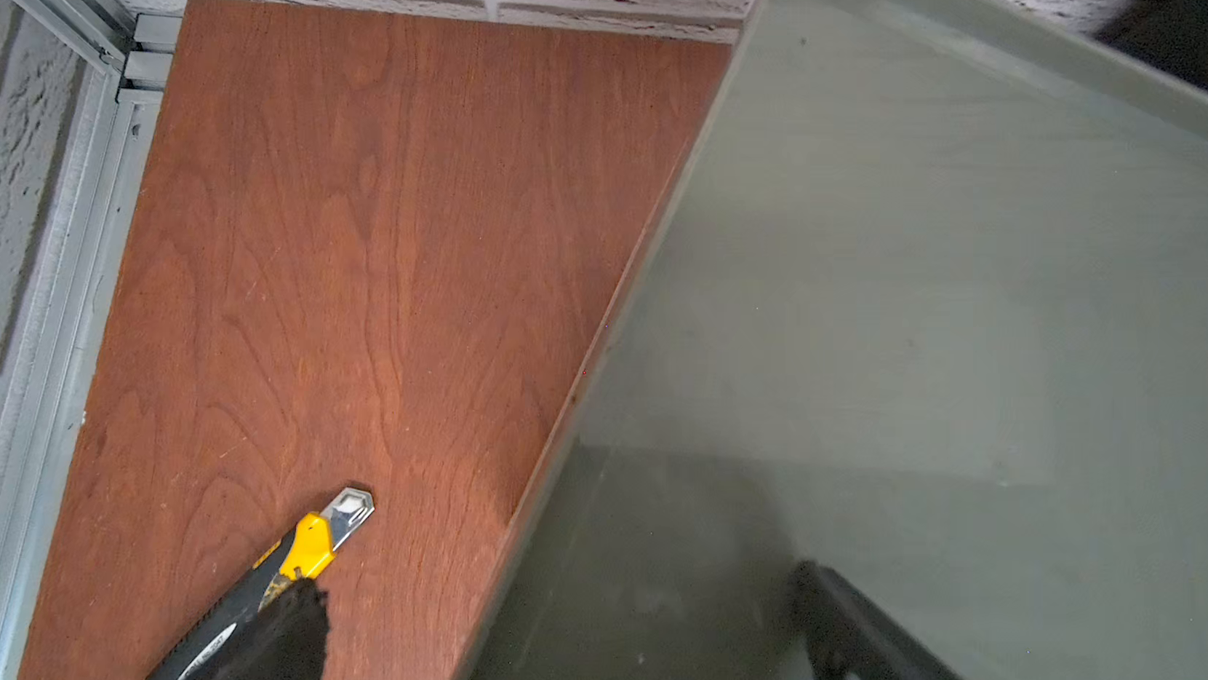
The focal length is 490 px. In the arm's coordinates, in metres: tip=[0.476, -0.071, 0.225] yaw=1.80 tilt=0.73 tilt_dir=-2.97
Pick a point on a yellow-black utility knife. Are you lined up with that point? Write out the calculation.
Yellow-black utility knife: pixel (298, 557)
Going straight down, the gripper lands at: (552, 494)
Error right in the image ≈ -0.141 m
Error up in the image ≈ -0.028 m
Image right, in the arm's axes = (cos(yaw), sin(yaw)) = (cos(1.80), sin(1.80)) = (-0.227, 0.974)
Image up, in the arm's axes = (-sin(yaw), cos(yaw)) = (-0.974, -0.227)
Move = error right × image right + error up × image up = -0.141 × (-0.227, 0.974) + (-0.028) × (-0.974, -0.227) = (0.059, -0.131) m
New position = tip + move = (0.476, -0.071) + (0.059, -0.131) = (0.535, -0.202) m
Length of the move = √(0.059² + (-0.131)²) = 0.144 m
Lined up (within 0.02 m)? 0.144 ≥ 0.02, so no
